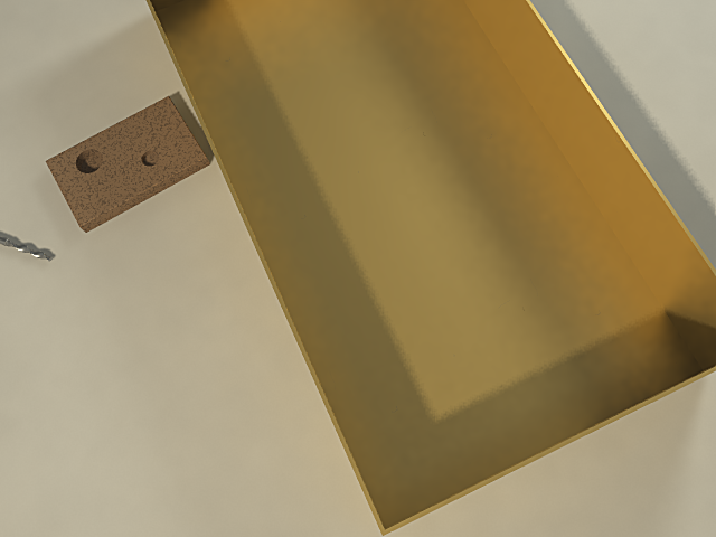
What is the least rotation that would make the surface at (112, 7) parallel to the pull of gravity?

90 degrees

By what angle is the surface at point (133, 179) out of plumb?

90 degrees

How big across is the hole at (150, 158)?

1 cm

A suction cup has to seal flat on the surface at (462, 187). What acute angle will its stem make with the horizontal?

90 degrees

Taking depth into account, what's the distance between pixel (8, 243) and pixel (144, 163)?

9 cm

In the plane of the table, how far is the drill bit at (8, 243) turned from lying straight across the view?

21 degrees

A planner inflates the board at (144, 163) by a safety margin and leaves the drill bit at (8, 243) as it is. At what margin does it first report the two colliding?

2 cm

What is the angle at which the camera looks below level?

70 degrees

